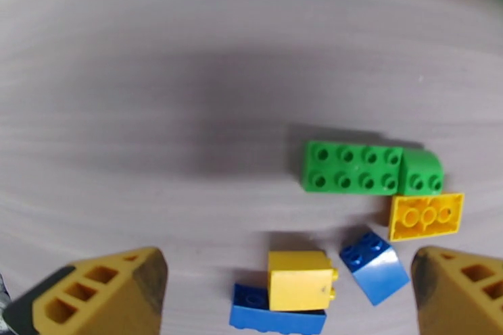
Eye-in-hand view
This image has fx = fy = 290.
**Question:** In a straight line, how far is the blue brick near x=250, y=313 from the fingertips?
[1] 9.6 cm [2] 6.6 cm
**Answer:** 1

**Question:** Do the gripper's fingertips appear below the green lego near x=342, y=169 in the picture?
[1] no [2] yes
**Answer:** 2

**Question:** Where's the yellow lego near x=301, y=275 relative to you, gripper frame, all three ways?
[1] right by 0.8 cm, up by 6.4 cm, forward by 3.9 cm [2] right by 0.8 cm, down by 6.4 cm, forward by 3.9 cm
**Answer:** 2

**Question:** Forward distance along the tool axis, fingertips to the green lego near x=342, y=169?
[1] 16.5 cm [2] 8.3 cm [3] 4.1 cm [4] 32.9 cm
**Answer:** 2

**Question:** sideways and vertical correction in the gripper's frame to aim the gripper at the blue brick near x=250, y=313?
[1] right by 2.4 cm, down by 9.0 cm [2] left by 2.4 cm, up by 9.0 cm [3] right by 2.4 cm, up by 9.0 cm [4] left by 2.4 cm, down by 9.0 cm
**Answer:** 4

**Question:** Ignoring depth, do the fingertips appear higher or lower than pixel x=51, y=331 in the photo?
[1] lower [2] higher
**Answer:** 2

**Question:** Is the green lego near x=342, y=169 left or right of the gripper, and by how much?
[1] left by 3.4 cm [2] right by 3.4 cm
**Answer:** 2

